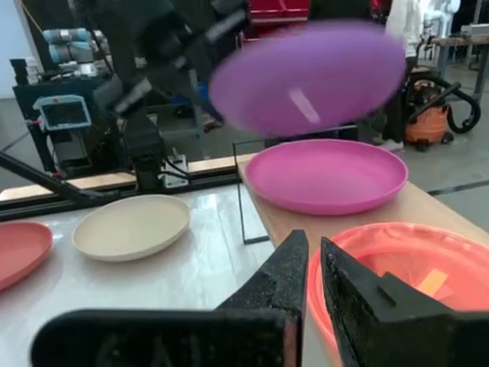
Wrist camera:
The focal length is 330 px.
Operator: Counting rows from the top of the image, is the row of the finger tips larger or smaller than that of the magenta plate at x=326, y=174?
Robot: larger
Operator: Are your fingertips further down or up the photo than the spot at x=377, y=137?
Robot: down
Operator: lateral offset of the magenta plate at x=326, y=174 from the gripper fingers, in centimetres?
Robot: right: 5.3 centimetres
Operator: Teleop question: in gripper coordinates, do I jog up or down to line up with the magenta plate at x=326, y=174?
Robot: down
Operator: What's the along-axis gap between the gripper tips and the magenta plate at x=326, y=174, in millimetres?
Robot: about 313 millimetres
